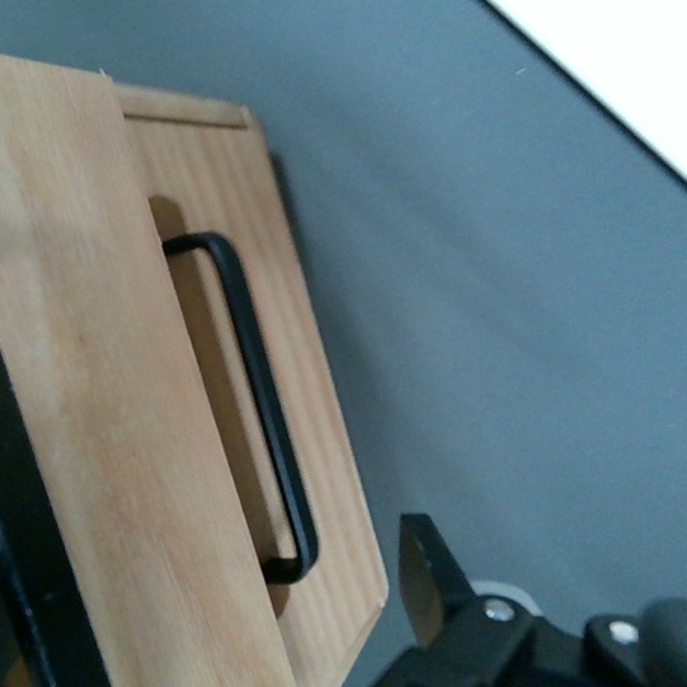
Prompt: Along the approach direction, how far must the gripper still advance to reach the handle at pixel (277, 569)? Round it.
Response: About 4 inches.

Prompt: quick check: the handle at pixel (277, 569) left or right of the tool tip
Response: Right.

